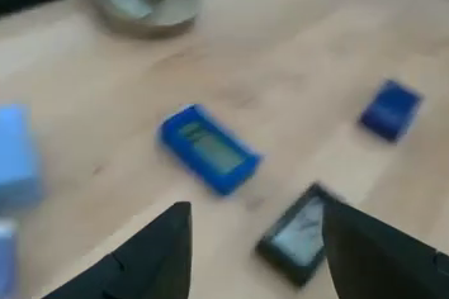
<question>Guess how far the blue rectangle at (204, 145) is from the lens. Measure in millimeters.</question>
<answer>Around 272 millimeters.</answer>
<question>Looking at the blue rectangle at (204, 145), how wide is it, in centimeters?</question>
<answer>Looks like 3.7 centimeters.</answer>
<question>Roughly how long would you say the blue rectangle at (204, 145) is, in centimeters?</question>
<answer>My estimate is 6.6 centimeters.</answer>
